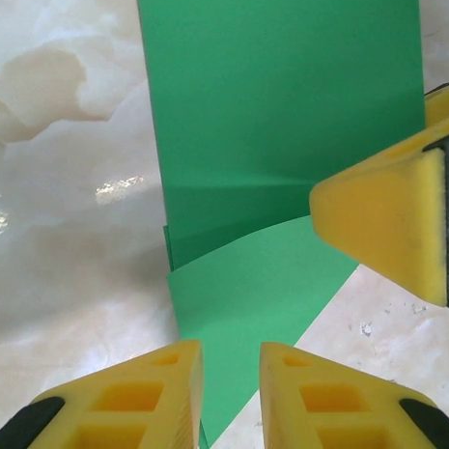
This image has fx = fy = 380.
Input: The green paper at pixel column 260, row 289 closer than 170 millimetres to the fingertips?
Output: yes
